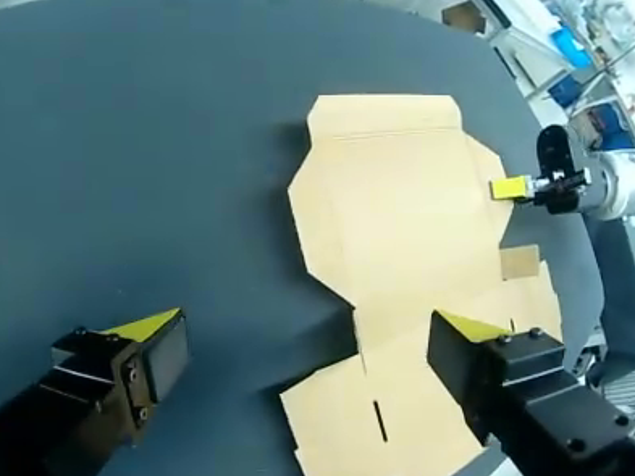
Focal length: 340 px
From where the picture was taken, the spot at column 144, row 254 is about 0.231 m away.
From where the picture was taken, the spot at column 479, row 197 is about 0.332 m away.
From where the picture was taken, the spot at column 159, row 170 is about 0.253 m away.
From where the picture was taken, the spot at column 20, row 134 is about 0.201 m away.
From where the picture was taken, the spot at column 217, row 396 is about 0.224 m away.
From where the picture was taken, the spot at column 197, row 415 is about 0.213 m away.
The spot at column 121, row 121 lies at roughly 0.248 m from the camera.
Measured in 3D, the distance from the spot at column 479, row 197 to the spot at column 159, row 170 is 0.313 m.
